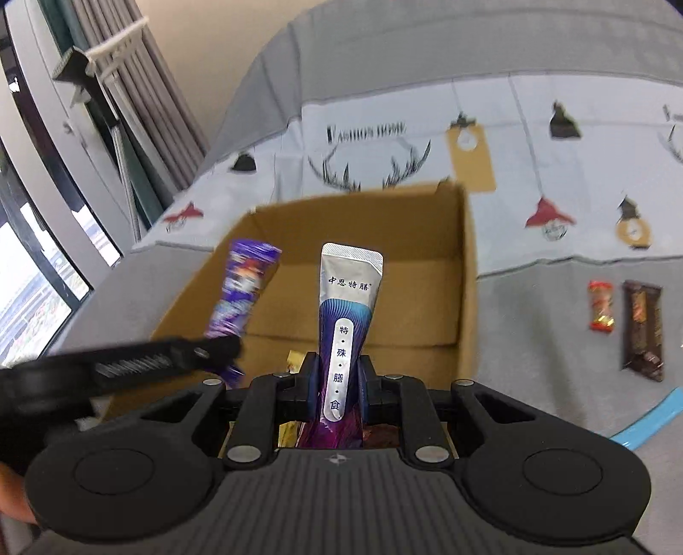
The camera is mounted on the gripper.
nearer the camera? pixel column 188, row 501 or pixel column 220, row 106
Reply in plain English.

In the depth comparison of pixel column 188, row 501 and pixel column 220, row 106, the closer one is pixel column 188, row 501.

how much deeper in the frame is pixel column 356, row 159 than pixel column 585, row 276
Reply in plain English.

Along the optical axis, pixel column 356, row 159 lies beyond pixel column 585, row 276 by 16.6 cm.

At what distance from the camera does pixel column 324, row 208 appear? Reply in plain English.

The distance between the camera and pixel column 324, row 208 comes out to 37.8 cm.

